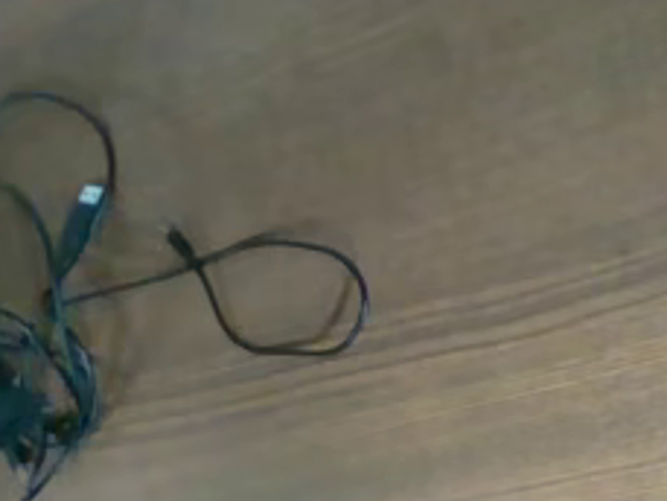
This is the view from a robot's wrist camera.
Could you check if pixel (x=1, y=91) is closer to the camera than 30 in? (Y/N)
=> Y.
Could you check if pixel (x=286, y=106) is closer to the camera than 14 in? (Y/N)
=> N.
Could you check if pixel (x=42, y=50) is closer to the camera than 20 in? (Y/N)
=> N.
Could you check if pixel (x=406, y=18) is closer to the camera than 9 in? (Y/N)
=> N.
Could you check if pixel (x=222, y=202) is closer to the camera than 33 in? (Y/N)
=> Y.
Could you check if pixel (x=88, y=380) is closer to the camera than 40 in? (Y/N)
=> Y.
Looking at this photo, what's the depth of pixel (x=283, y=184)?
=> ~20.9 in.
